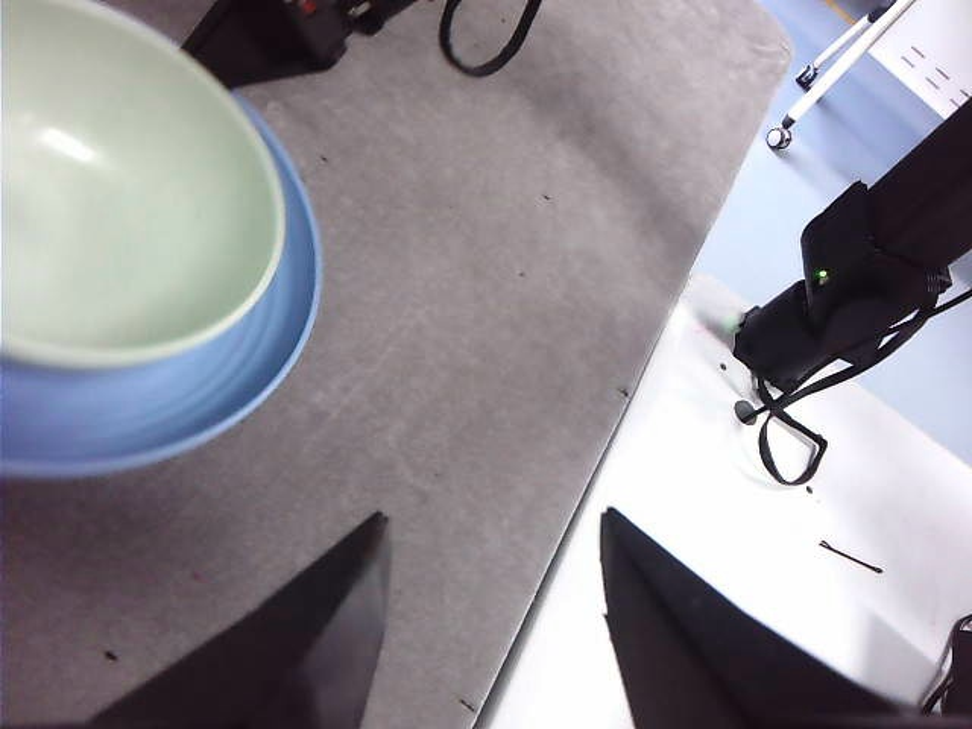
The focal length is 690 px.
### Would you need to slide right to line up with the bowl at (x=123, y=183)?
No

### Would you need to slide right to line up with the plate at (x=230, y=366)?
No

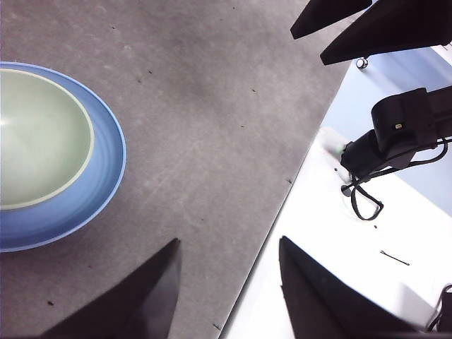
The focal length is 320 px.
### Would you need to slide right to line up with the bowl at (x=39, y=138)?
No

